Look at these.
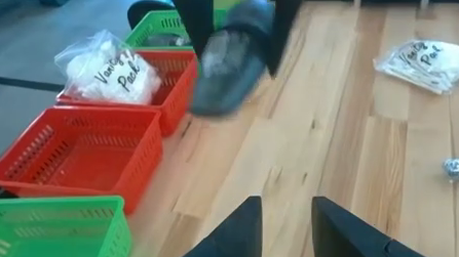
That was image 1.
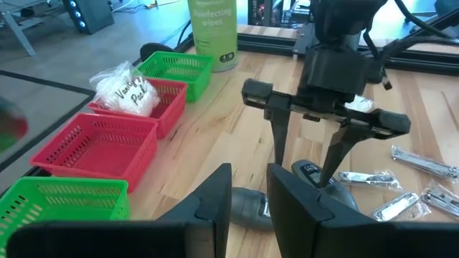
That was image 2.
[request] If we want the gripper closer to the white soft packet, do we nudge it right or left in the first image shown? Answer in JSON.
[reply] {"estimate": "left"}
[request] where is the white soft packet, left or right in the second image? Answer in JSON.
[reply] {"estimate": "left"}
